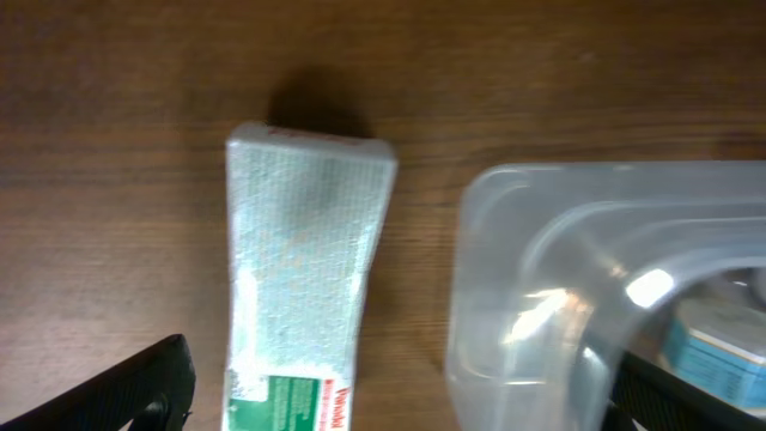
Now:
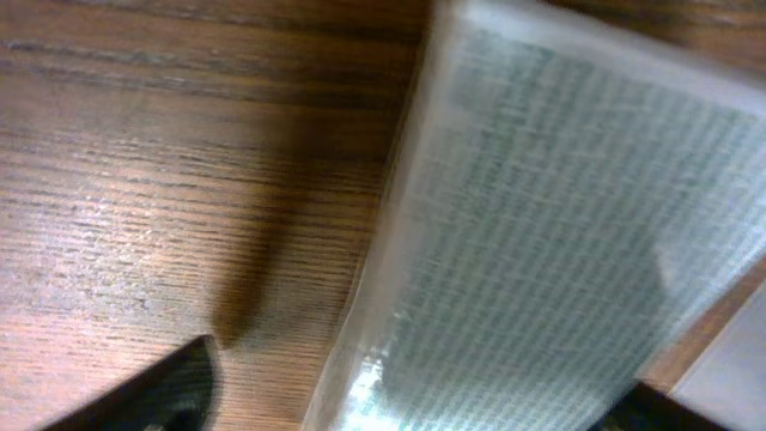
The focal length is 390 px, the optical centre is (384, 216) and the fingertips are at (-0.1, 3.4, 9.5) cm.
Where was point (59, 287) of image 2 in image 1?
[80, 299]
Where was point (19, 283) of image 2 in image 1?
[58, 299]
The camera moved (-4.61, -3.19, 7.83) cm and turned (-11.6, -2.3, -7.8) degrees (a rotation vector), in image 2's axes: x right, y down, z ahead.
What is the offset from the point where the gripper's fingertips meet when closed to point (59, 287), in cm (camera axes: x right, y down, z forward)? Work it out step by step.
Same point in image 1: (80, 299)
Lens distortion: small
Corrected for the turn = (80, 299) rotated by (11.6, 2.3, 7.8) degrees = (105, 179)
Parallax in y = 179 − 287 = -108 px
Pixels from centre = 179 − 216 = -37 px
Depth = (focal length × move down − pixels from centre × move ahead) ÷ parallax = (390 × (-3.19) − (-37) × 7.83) ÷ (-108) = (-1244.1 − (-289.71)) ÷ (-108) = -954.39 ÷ (-108) = 8.8 cm
Right of the camera = (x − centre x) × depth ÷ focal length = (59 − 384) × 8.8 ÷ 390 = -7.3 cm
Down from the camera = (y − centre y) × depth ÷ focal length = (287 − 216) × 8.8 ÷ 390 = 1.6 cm
Offset = (right, down, depth) − fingertips = (-7.3, 1.6, 8.8) − (-0.1, 3.4, 9.5) = (-7.2, -1.8, -0.7) cm
If I closed now, would that point be between the fingertips? no
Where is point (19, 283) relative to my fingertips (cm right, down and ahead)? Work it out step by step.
Same point in image 1: (58, 299)
Lens distortion: small
Corrected for the turn = (58, 299) rotated by (11.6, 2.3, 7.8) degrees = (84, 176)
Parallax in y = 176 − 283 = -107 px
Pixels from centre = 176 − 216 = -40 px
Depth = (focal length × move down − pixels from centre × move ahead) ÷ parallax = (390 × (-3.19) − (-40) × 7.83) ÷ (-107) = (-1244.1 − (-313.2)) ÷ (-107) = -930.9 ÷ (-107) = 8.7 cm
Right of the camera = (x − centre x) × depth ÷ focal length = (19 − 384) × 8.7 ÷ 390 = -8.1 cm
Down from the camera = (y − centre y) × depth ÷ focal length = (283 − 216) × 8.7 ÷ 390 = 1.5 cm
Offset = (right, down, depth) − fingertips = (-8.1, 1.5, 8.7) − (-0.1, 3.4, 9.5) = (-8.0, -1.9, -0.8) cm
If I closed now, would that point be between the fingertips? no
